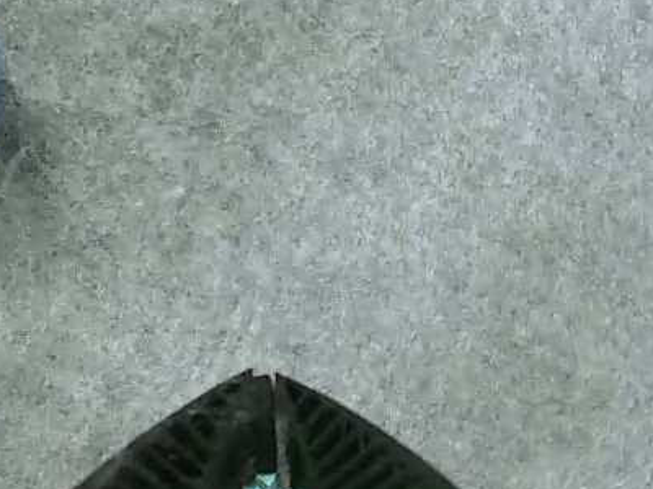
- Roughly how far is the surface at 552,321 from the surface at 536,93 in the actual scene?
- ~0.104 meters
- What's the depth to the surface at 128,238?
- ~0.282 meters
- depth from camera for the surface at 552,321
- ~0.345 meters
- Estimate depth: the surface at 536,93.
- ~0.332 meters
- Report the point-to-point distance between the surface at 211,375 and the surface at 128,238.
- ~0.065 meters
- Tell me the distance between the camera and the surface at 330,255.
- ~0.308 meters
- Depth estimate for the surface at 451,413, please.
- ~0.331 meters
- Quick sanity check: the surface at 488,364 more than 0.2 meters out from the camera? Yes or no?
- yes
